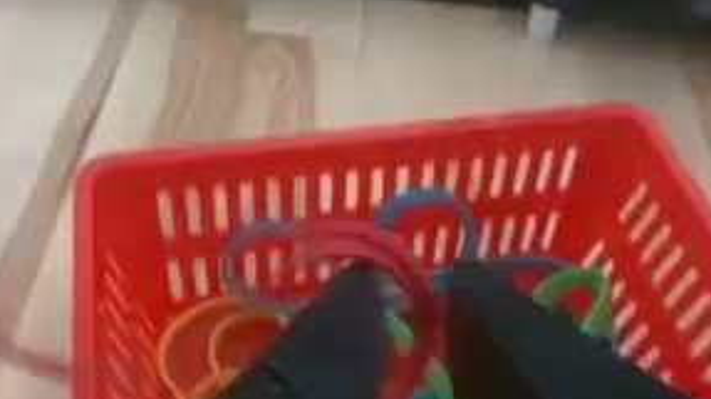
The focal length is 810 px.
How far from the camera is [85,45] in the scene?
1.005 ft

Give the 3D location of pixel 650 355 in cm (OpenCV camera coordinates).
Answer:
(7.7, 4.1, 21.6)

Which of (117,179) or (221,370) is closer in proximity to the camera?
(117,179)

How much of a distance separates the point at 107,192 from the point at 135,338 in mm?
38

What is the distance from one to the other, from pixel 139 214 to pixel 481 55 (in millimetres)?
171

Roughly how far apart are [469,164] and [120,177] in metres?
0.092

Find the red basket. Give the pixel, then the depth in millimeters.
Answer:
(707, 311), 198 millimeters

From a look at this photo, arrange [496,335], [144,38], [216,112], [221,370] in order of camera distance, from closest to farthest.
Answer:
[496,335]
[221,370]
[216,112]
[144,38]

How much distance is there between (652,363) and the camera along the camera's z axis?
215 millimetres

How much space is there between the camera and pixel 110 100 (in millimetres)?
287

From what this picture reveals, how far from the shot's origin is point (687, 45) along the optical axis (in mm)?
337

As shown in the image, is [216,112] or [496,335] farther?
[216,112]

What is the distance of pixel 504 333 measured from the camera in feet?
0.274

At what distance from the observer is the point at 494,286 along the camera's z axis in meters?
0.098

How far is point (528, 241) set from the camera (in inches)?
9.37

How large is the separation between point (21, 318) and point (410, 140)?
122 mm

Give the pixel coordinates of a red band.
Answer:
(330, 254)

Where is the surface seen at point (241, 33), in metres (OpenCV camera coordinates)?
(-0.046, -0.067, 0.318)

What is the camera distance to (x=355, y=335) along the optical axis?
0.082m
